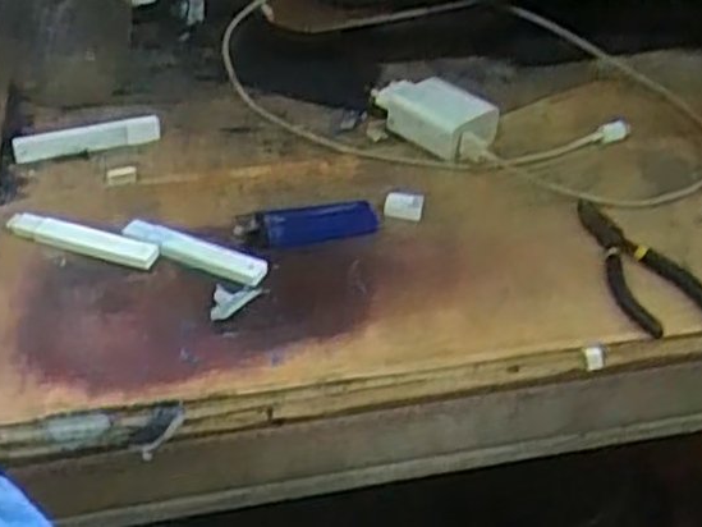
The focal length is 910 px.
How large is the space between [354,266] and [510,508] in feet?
2.54

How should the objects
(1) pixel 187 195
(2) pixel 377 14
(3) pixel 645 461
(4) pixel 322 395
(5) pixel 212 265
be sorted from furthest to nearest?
(3) pixel 645 461 > (2) pixel 377 14 > (1) pixel 187 195 > (5) pixel 212 265 > (4) pixel 322 395

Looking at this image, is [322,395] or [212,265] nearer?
[322,395]

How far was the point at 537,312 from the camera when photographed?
1.549 ft

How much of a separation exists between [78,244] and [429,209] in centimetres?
20.0

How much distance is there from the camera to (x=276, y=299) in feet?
1.55

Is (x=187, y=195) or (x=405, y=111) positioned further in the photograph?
(x=405, y=111)

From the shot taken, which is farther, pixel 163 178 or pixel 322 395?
pixel 163 178

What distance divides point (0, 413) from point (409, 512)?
2.536 feet

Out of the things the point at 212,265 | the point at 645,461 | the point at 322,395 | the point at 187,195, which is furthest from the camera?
the point at 645,461

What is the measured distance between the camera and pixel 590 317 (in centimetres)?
47.3

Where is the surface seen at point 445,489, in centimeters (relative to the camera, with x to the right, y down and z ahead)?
(11.6, 27.8, 112.1)

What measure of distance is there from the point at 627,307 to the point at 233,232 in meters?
0.21

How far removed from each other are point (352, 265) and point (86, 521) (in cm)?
19.0

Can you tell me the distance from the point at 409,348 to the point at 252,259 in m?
0.10

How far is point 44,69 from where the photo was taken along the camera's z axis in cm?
64.4

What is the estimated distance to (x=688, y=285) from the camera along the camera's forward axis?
49.1 centimetres

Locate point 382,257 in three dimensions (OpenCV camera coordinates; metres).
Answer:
(0.018, -0.003, 0.500)

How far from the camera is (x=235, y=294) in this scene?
46.9cm

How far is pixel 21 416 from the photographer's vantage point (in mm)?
403

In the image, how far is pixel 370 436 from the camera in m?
0.48

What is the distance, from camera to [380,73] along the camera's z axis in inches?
27.08

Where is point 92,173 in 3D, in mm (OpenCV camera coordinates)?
(-156, -55, 547)
